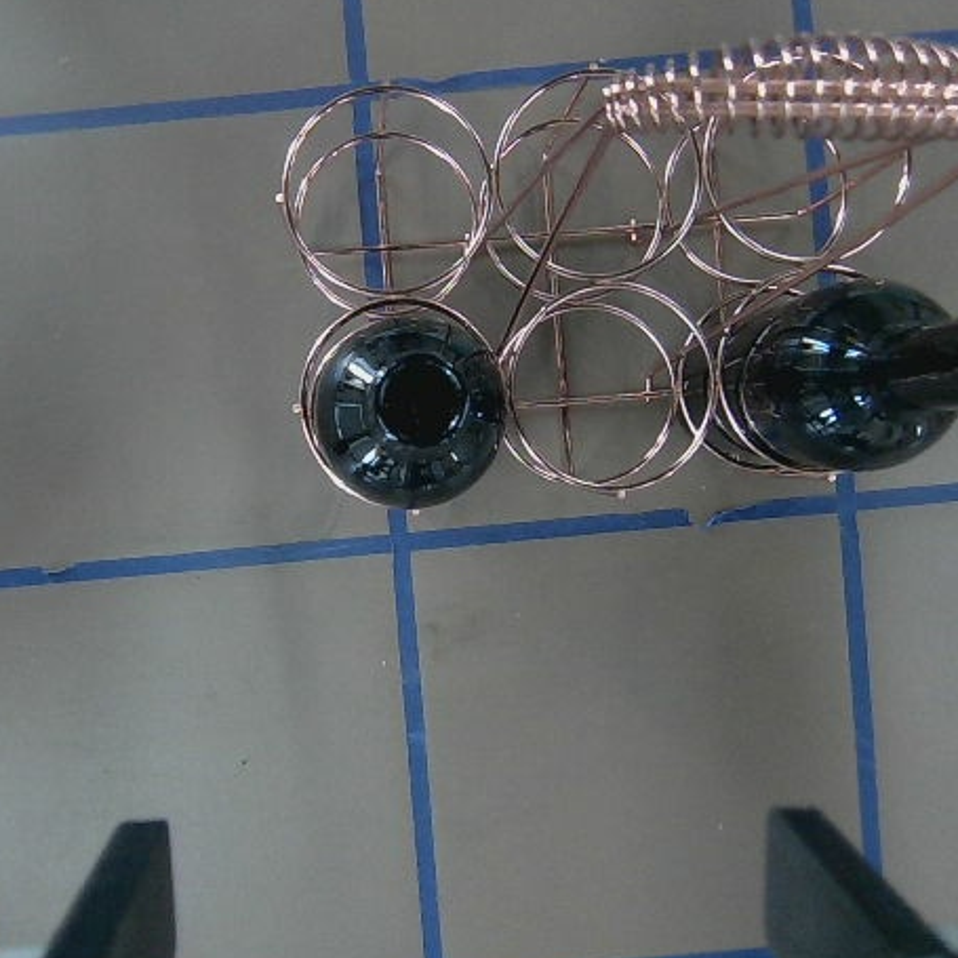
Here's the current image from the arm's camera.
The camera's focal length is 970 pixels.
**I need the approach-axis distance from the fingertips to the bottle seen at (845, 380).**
0.190 meters

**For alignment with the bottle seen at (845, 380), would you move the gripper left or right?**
right

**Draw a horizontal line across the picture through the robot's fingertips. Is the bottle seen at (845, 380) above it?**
yes

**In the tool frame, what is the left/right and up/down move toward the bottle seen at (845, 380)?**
0.148 meters to the right and 0.075 meters up

